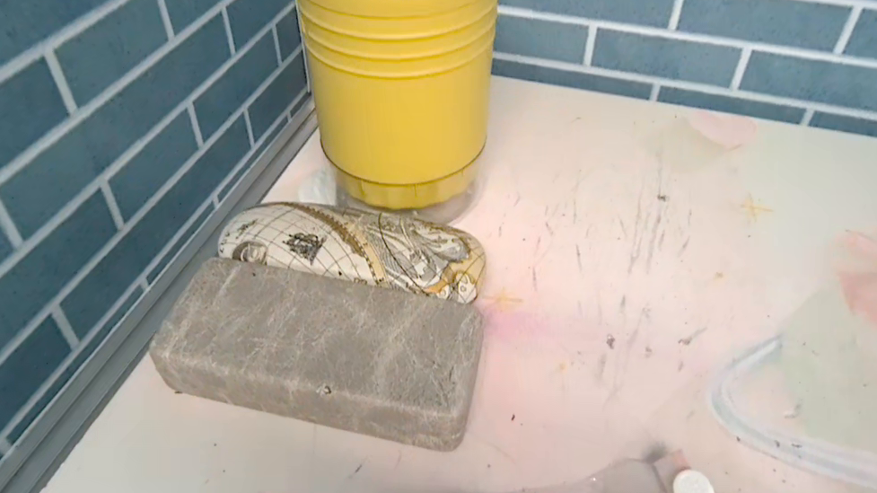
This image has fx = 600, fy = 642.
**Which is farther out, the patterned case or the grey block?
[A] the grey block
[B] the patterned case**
B

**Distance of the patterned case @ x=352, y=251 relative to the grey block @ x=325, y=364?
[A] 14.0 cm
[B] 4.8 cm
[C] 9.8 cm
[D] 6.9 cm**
D

